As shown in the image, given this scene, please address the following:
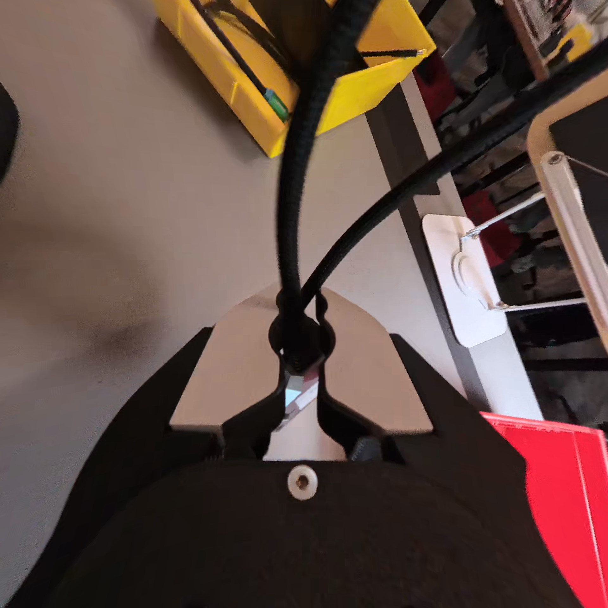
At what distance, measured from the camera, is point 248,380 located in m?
0.075

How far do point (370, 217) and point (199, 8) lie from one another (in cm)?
28.1

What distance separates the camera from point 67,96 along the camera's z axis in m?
0.215

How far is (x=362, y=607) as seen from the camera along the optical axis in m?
0.036

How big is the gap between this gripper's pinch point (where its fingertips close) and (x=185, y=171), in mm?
198

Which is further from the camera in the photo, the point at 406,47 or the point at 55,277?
the point at 406,47

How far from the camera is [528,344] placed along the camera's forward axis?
1.851 metres

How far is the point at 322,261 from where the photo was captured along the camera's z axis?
112 mm

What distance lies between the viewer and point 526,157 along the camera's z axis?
4.705ft

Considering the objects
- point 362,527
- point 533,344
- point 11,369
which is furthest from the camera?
point 533,344

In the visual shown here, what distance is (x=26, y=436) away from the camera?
159 mm

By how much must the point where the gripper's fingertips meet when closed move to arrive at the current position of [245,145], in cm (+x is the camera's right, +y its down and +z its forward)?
(-6.5, -17.2, 14.6)

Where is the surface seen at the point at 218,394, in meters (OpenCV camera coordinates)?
(-0.024, 0.025, 0.071)

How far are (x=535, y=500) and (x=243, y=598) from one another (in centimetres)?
50.3

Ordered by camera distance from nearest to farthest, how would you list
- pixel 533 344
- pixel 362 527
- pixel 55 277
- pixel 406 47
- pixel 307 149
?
pixel 362 527 → pixel 307 149 → pixel 55 277 → pixel 406 47 → pixel 533 344

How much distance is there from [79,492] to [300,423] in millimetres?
213

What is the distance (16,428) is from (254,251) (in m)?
0.212

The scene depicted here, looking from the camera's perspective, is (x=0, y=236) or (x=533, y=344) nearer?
(x=0, y=236)

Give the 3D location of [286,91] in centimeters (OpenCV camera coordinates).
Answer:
(-2.3, -28.0, 33.6)

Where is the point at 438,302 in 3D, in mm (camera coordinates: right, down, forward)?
(209, -2, 395)

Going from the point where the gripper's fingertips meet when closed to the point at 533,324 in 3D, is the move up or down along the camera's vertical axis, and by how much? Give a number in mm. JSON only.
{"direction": "down", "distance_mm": 148}

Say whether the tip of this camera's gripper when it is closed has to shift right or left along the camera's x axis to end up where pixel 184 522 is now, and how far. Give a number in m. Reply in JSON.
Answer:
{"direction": "left", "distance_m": 0.020}

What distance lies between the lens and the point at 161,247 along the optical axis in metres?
0.223

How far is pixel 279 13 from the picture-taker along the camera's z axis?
0.318m

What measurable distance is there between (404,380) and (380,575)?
0.045m

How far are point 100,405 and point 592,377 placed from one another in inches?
145.42

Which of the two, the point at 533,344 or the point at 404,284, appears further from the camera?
the point at 533,344
